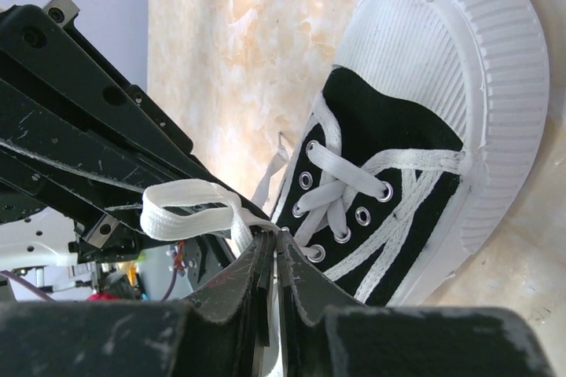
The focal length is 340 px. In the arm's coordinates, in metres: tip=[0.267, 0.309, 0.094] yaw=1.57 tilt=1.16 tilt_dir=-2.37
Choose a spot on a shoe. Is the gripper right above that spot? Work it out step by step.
Shoe: at (409, 166)
Spot straight below the gripper: (319, 229)
Gap right in the picture ~ 0.043 m
Gap up in the picture ~ 0.033 m
Picture right, in the arm's axes = (cos(yaw), sin(yaw)) = (cos(1.57), sin(1.57)) = (0.001, 1.000)
Picture up, in the arm's axes = (-sin(yaw), cos(yaw)) = (-1.000, 0.001)
Move = gap right * picture right + gap up * picture up = 0.043 * (0.001, 1.000) + 0.033 * (-1.000, 0.001) = (-0.033, 0.043) m
Target = tip + move = (0.267, 0.309) + (-0.033, 0.043) = (0.234, 0.352) m
Distance to move = sqrt((-0.033)**2 + 0.043**2) = 0.054 m
Lined up (within 0.02 m)? 0.054 >= 0.02, so no
